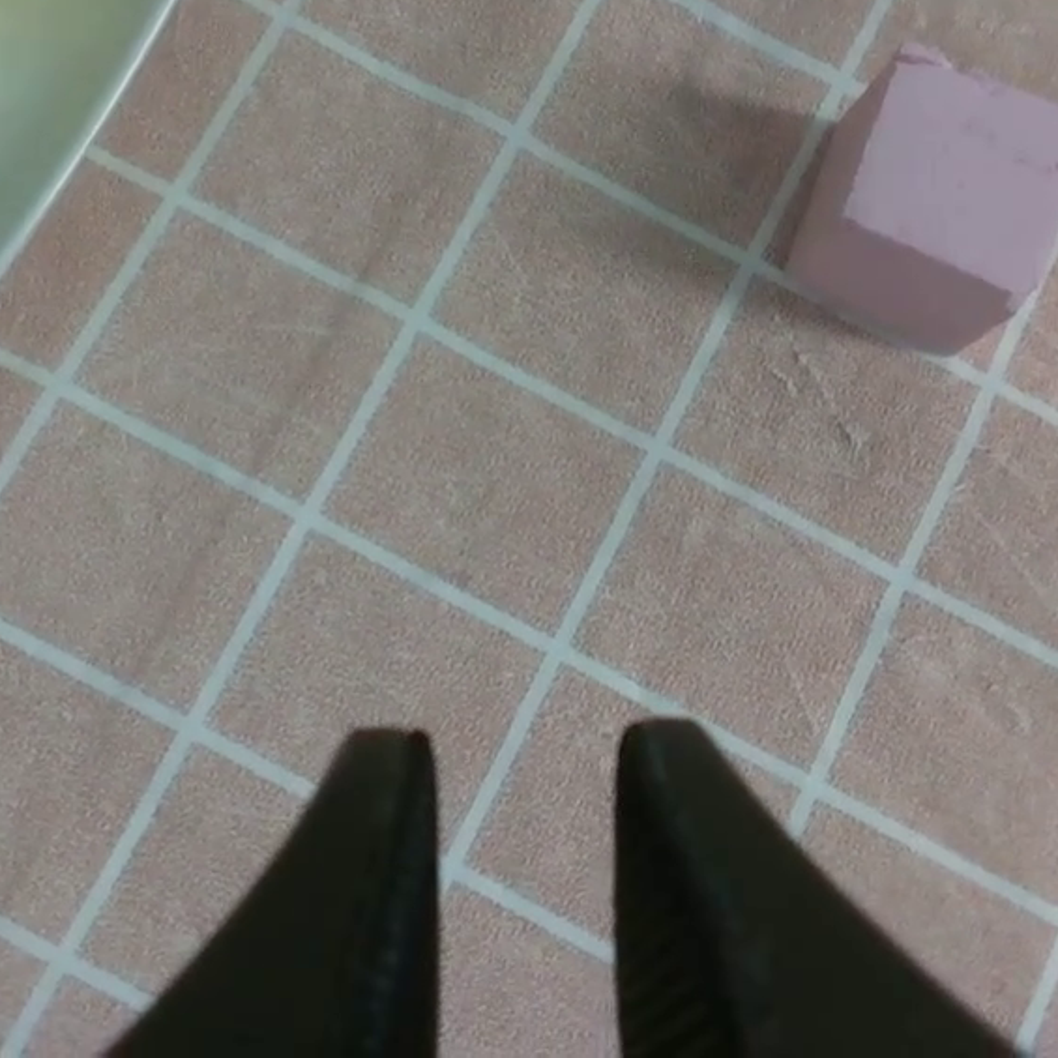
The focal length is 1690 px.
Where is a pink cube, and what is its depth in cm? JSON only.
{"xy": [959, 156], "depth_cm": 28.3}
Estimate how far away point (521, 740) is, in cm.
28.9
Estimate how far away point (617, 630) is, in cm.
29.5
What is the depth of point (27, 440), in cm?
29.4
